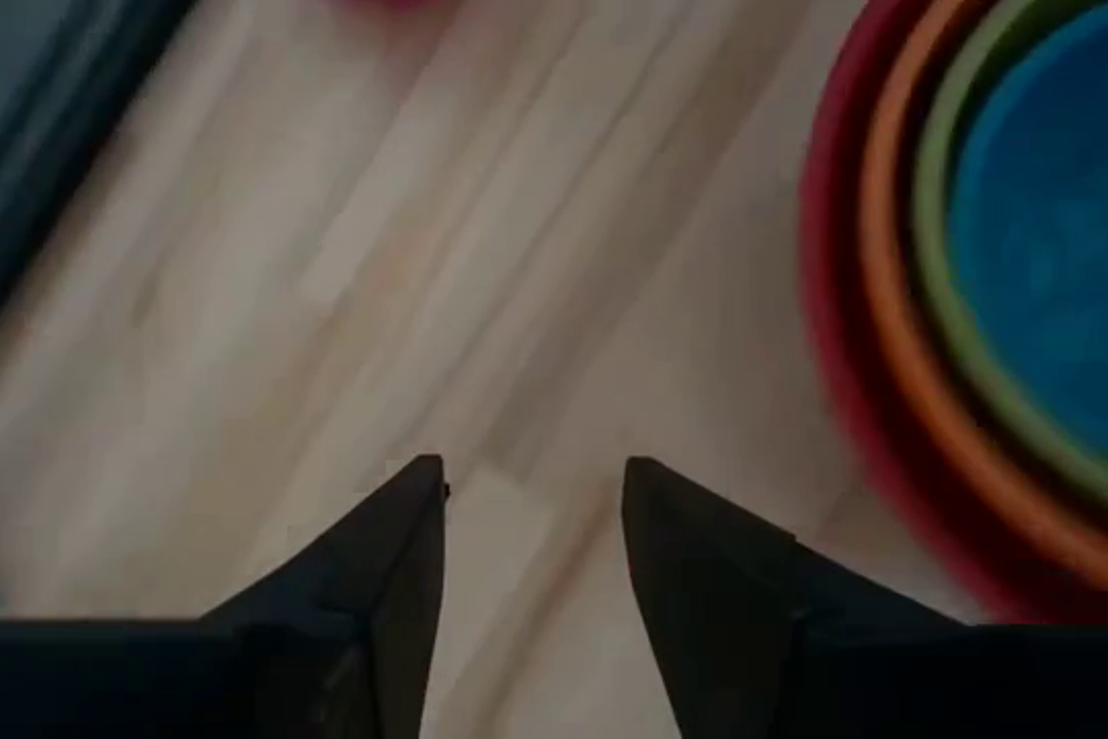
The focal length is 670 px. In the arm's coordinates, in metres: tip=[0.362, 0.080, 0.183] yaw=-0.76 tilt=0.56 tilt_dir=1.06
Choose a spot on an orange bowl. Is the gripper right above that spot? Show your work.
Orange bowl: at (1084, 545)
Going straight down, the gripper lands at: (579, 501)
Gap right in the image: about 0.122 m
Gap up in the image: about -0.012 m
Image right, in the arm's axes = (cos(yaw), sin(yaw)) = (cos(-0.76), sin(-0.76)) = (0.725, -0.689)
Image up, in the arm's axes = (-sin(yaw), cos(yaw)) = (0.689, 0.725)
Move = gap right * image right + gap up * image up = 0.122 * (0.725, -0.689) + (-0.012) * (0.689, 0.725) = (0.080, -0.093) m
Target = tip + move = (0.362, 0.080) + (0.080, -0.093) = (0.442, -0.013) m
Distance to move = sqrt(0.080^2 + (-0.093)^2) = 0.123 m
Lined up (within 0.02 m)? 0.123 >= 0.02, so no
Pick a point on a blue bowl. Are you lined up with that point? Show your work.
Blue bowl: at (1047, 185)
Going straight down, the gripper lands at: (579, 501)
Gap right in the image: about 0.157 m
Gap up in the image: about 0.099 m
Image right, in the arm's axes = (cos(yaw), sin(yaw)) = (cos(-0.76), sin(-0.76)) = (0.725, -0.689)
Image up, in the arm's axes = (-sin(yaw), cos(yaw)) = (0.689, 0.725)
Move = gap right * image right + gap up * image up = 0.157 * (0.725, -0.689) + 0.099 * (0.689, 0.725) = (0.182, -0.036) m
Target = tip + move = (0.362, 0.080) + (0.182, -0.036) = (0.544, 0.044) m
Distance to move = sqrt(0.182^2 + (-0.036)^2) = 0.186 m
Lined up (within 0.02 m)? 0.186 >= 0.02, so no
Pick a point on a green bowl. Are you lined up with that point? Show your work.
Green bowl: at (1080, 469)
Going straight down, the gripper lands at: (579, 501)
Gap right in the image: about 0.131 m
Gap up in the image: about 0.006 m
Image right, in the arm's axes = (cos(yaw), sin(yaw)) = (cos(-0.76), sin(-0.76)) = (0.725, -0.689)
Image up, in the arm's axes = (-sin(yaw), cos(yaw)) = (0.689, 0.725)
Move = gap right * image right + gap up * image up = 0.131 * (0.725, -0.689) + 0.006 * (0.689, 0.725) = (0.099, -0.086) m
Target = tip + move = (0.362, 0.080) + (0.099, -0.086) = (0.461, -0.006) m
Distance to move = sqrt(0.099^2 + (-0.086)^2) = 0.131 m
Lined up (within 0.02 m)? 0.131 >= 0.02, so no
